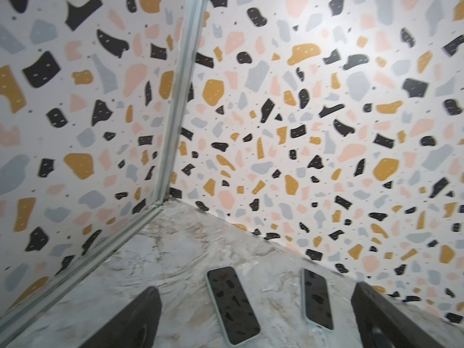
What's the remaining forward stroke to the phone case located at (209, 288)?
Around 216 millimeters forward.

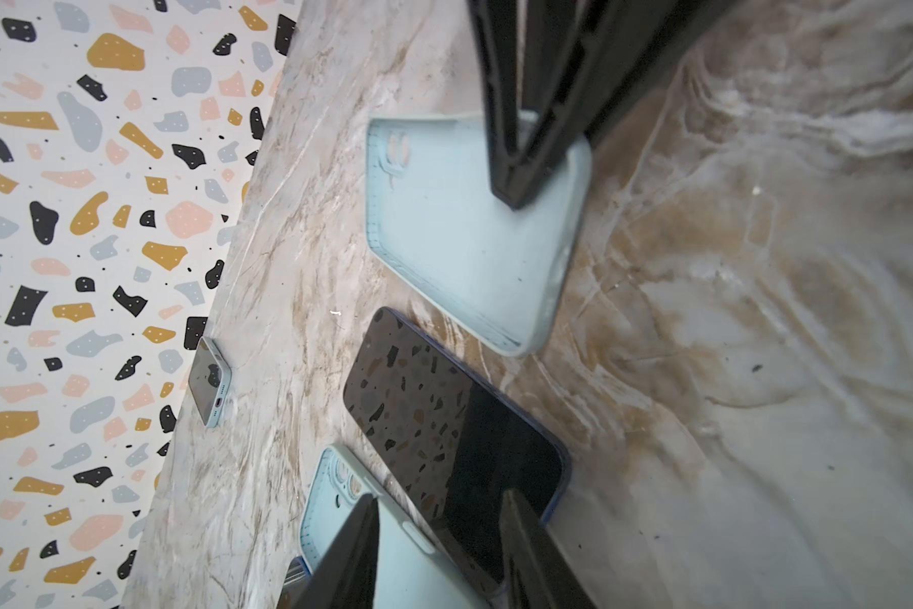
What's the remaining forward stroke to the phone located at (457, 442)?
Around 62 millimeters forward.

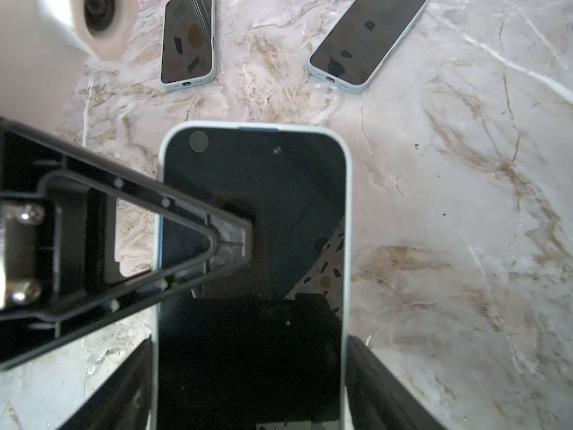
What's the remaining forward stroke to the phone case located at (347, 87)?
Around 229 millimeters forward.

